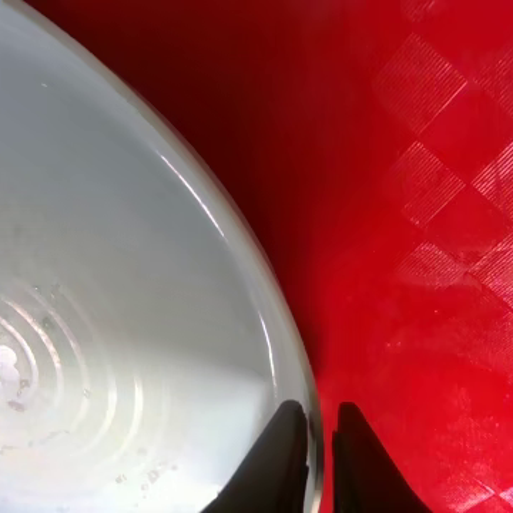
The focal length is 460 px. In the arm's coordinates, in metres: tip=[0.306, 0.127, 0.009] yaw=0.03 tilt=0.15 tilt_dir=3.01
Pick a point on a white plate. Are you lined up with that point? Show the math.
White plate: at (84, 365)
Spot straight below the gripper: (325, 379)
Error right in the image: about -0.061 m
Error up in the image: about -0.003 m
Image right, in the arm's axes = (cos(yaw), sin(yaw)) = (cos(0.03), sin(0.03)) = (1.000, 0.030)
Image up, in the arm's axes = (-sin(yaw), cos(yaw)) = (-0.030, 1.000)
Move = error right * image right + error up * image up = -0.061 * (1.000, 0.030) + (-0.003) * (-0.030, 1.000) = (-0.061, -0.005) m
New position = tip + move = (0.306, 0.127) + (-0.061, -0.005) = (0.245, 0.122) m
Distance to move = sqrt((-0.061)^2 + (-0.005)^2) = 0.061 m
Lined up (within 0.02 m)? 0.061 >= 0.02, so no
